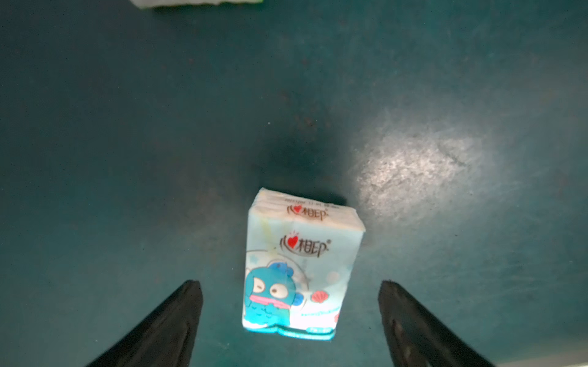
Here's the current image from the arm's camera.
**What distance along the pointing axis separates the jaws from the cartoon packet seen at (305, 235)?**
About 9 mm along the axis.

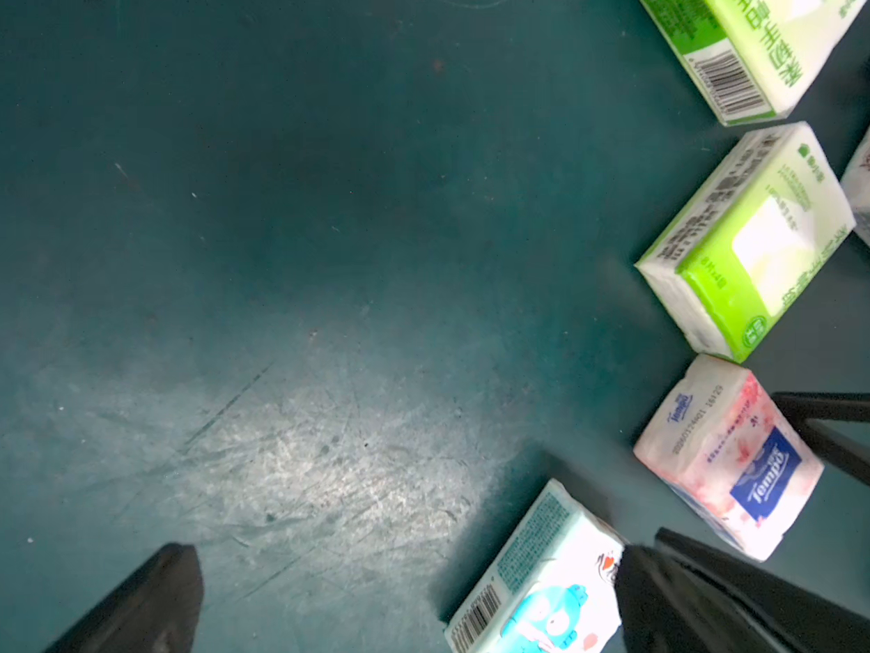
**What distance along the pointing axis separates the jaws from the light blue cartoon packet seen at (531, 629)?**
About 43 mm along the axis.

